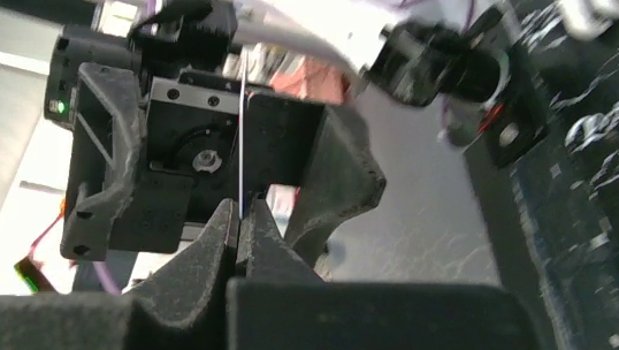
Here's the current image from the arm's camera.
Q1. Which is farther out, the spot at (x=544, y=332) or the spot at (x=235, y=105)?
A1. The spot at (x=544, y=332), I'd say.

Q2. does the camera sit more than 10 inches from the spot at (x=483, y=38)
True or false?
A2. true

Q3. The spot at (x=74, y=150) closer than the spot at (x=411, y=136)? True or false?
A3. true

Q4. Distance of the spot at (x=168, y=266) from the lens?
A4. About 3.6 inches.

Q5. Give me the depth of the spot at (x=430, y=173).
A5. Maybe 26.2 inches.

